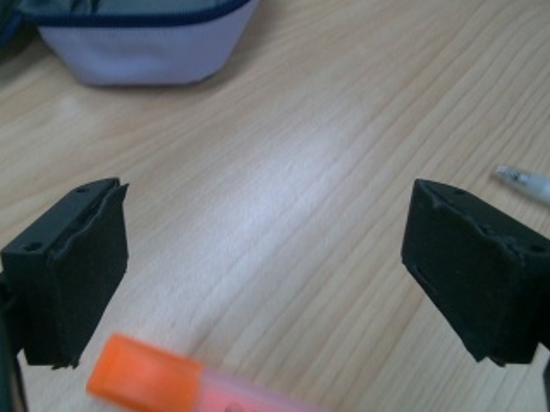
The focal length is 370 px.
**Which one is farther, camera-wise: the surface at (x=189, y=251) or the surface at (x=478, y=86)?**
The surface at (x=478, y=86) is the more distant one.

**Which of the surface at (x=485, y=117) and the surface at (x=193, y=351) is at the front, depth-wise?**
The surface at (x=193, y=351), it seems.

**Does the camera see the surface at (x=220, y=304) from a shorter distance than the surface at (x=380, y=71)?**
yes

